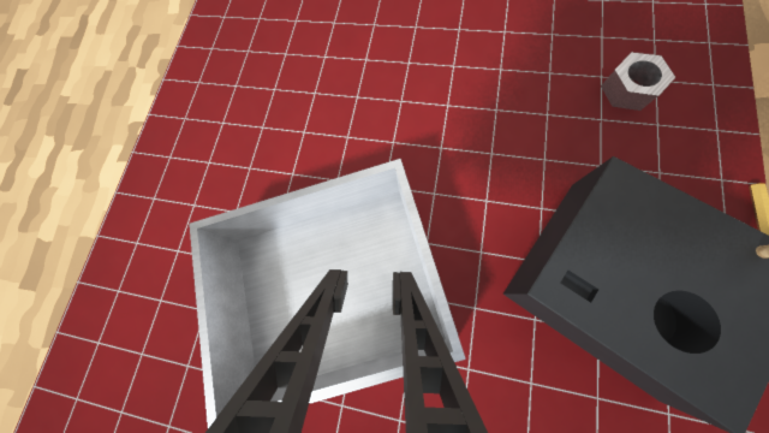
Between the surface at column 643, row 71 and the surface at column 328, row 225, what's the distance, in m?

0.200 m

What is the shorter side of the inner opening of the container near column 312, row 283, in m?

0.082 m

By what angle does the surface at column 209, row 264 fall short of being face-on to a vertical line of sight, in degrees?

90 degrees

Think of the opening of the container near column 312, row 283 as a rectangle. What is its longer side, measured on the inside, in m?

0.098 m

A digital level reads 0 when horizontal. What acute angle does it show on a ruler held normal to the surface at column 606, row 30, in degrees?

90 degrees

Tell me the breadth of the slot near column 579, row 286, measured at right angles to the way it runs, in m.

0.006 m

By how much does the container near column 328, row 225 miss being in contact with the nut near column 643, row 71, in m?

0.130 m

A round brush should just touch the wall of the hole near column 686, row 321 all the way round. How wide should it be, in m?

0.022 m

